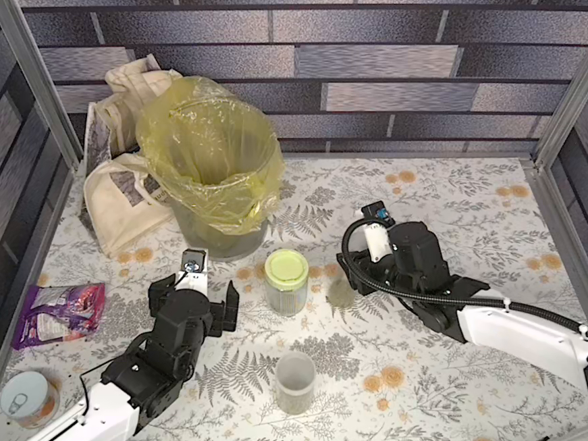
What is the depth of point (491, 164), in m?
1.223
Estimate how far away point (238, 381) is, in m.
0.881
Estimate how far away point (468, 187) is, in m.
1.174
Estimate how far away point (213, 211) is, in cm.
85.2
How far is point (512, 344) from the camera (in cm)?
57.1
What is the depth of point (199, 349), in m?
0.683
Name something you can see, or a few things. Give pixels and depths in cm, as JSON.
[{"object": "glass jar with green lid", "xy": [288, 270], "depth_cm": 87.3}, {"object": "short frosted plastic cup", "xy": [295, 371], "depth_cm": 76.6}, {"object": "yellow plastic bin liner", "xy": [211, 151], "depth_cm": 102.2}, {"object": "grey mesh waste bin", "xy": [212, 242], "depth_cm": 104.2}]
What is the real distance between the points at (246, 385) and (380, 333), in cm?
27.1
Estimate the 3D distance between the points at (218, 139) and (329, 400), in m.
0.550
